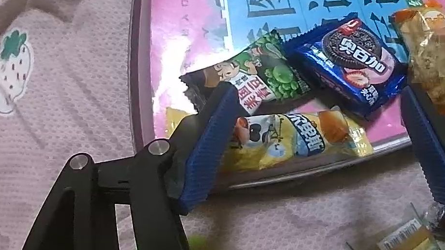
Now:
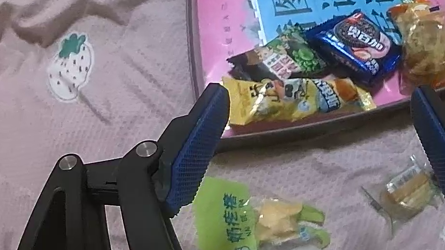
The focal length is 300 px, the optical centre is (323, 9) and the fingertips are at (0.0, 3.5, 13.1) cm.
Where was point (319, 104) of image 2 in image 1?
[296, 148]
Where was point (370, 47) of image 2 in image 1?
[369, 68]
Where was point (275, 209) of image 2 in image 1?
out of view
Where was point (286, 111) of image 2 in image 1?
[251, 159]
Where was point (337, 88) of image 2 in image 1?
[321, 127]
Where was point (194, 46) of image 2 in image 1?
[139, 53]
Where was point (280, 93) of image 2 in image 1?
[243, 137]
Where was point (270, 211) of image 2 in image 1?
out of view
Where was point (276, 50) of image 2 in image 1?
[244, 68]
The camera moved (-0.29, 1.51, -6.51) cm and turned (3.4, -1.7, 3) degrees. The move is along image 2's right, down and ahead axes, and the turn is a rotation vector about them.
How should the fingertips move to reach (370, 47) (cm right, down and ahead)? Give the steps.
In image 1: (369, 68)
Lens distortion: small
Corrected for the turn = (369, 68) rotated by (-3.4, 1.7, -3) degrees = (382, 84)
Parallax in y = 84 - 47 = 37 px
Pixels from centre = 84 - 9 = 75 px
Depth = (focal length × move down - pixels from centre × move ahead) / parallax = (300 × 1.51 - 75 × (-6.51)) / 37 = (453 - (-488.25)) / 37 = 941.25 / 37 = 25.4 cm
Right of the camera = (x - centre x) × depth / focal length = (370 - 323) × 25.4 / 300 = 4.0 cm
Down from the camera = (y - centre y) × depth / focal length = (47 - 9) × 25.4 / 300 = 3.2 cm
From the fingertips = (right, down, depth) - fingertips = (4.0, 3.2, 25.4) - (0.0, 3.5, 13.1) = (4.0, -0.3, 12.3) cm
If I closed now, would that point be between the fingertips? no
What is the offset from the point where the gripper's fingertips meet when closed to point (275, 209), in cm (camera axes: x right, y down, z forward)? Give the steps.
In image 1: out of view, so can't triangulate
Depth by eye ≈ 16.2 cm
Right of the camera ≈ -3.1 cm
Down from the camera ≈ 13.0 cm
From the fingertips = (right, down, depth) - fingertips = (-3.1, 13.0, 16.2) - (0.0, 3.5, 13.1) = (-3.1, 9.5, 3.1) cm
If I closed now, would that point be between the fingertips? no
